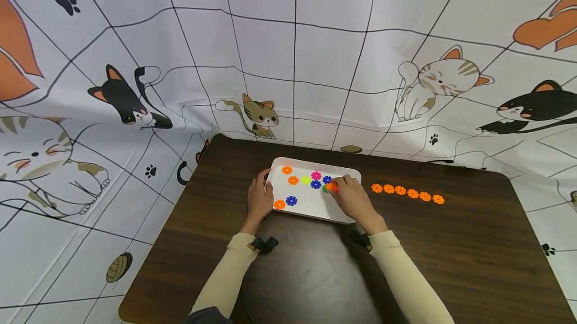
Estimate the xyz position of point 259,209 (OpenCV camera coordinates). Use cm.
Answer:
(-8.0, 13.2, 54.2)

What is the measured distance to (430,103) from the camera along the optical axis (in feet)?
1.629

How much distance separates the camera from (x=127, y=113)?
1.199 feet

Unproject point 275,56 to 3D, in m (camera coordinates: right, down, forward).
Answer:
(-0.032, -0.229, 0.424)

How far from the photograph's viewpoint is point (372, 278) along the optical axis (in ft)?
1.720

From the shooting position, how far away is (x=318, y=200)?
63.1cm

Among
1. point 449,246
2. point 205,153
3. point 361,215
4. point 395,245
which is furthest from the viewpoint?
point 205,153

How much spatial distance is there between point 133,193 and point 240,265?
27.6 cm

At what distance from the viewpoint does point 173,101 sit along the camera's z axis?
1.762ft

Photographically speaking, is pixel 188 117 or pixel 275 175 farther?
pixel 275 175

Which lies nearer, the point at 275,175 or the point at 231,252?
the point at 231,252

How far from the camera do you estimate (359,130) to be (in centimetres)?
55.7

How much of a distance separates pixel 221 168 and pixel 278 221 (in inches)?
10.33

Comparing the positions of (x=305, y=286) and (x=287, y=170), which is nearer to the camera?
(x=305, y=286)

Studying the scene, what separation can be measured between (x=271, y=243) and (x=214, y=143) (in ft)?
1.392

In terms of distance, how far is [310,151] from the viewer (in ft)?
2.439

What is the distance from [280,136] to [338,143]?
17.1 centimetres

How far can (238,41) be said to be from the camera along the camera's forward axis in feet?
1.377

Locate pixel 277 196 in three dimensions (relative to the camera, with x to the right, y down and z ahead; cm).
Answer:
(-4.3, 11.4, 63.7)

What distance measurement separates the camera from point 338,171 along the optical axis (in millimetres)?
680

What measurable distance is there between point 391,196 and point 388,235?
0.787 ft

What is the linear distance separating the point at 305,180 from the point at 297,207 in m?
0.103

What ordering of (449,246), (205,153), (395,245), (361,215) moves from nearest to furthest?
(395,245) → (361,215) → (449,246) → (205,153)
